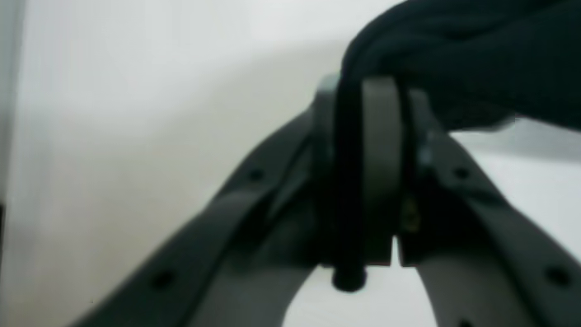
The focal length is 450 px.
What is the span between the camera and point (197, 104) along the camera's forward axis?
27.3cm

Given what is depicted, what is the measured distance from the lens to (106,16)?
1.055 ft

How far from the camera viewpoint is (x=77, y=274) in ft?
1.058

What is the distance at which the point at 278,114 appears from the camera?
0.782ft

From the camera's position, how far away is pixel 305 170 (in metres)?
0.093

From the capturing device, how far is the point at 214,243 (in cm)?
7.3

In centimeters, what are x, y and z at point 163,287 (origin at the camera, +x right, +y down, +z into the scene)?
(-1.7, 1.7, 6.7)

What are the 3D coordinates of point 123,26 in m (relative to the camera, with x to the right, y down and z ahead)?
(-0.108, -0.091, 0.312)

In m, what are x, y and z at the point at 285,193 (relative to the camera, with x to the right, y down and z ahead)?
(0.000, 0.005, 0.087)

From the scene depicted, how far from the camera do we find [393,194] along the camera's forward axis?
9.3 cm

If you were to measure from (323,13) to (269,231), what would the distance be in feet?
0.558

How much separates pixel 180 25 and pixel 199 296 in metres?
0.248

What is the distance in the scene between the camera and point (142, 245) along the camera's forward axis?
0.290m

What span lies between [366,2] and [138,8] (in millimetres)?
165

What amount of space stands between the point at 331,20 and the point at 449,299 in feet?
0.557

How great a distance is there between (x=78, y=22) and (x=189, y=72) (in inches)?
4.54

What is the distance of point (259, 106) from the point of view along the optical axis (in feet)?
0.809
